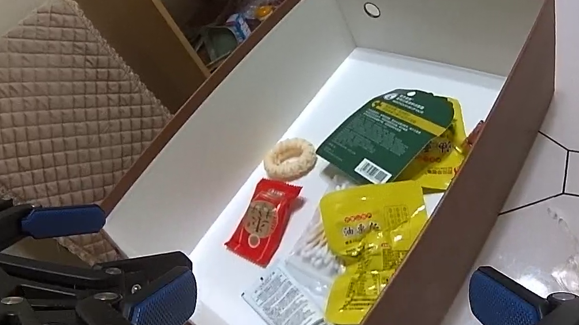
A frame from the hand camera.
How long is the snack packet at (254, 240) physically? Reply in plain English.
Roughly 7.6 cm at its longest.

From this photo, how wide is the snack packet at (254, 240)? Reply in plain English.
Close to 3.9 cm.

Q: distance between the box at (357, 34) and the snack packet at (254, 240)? Reply in plain English.
Approximately 25.9 cm.

